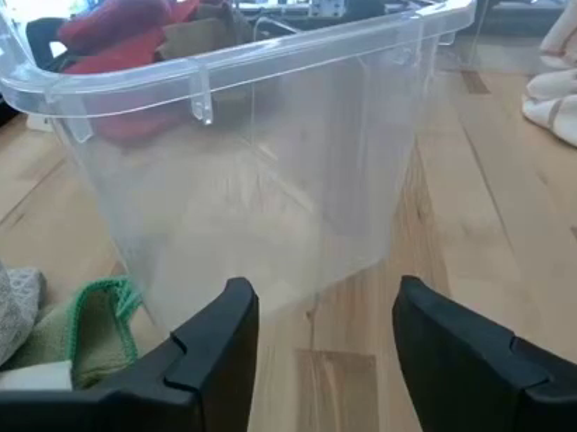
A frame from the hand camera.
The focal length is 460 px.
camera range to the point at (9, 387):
17.1 centimeters
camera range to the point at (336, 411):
20.2 centimeters
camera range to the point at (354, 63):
17.2 centimeters
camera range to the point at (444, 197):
32.3 centimeters
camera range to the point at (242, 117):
15.1 centimeters
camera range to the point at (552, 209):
30.8 centimeters
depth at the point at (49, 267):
28.9 centimeters
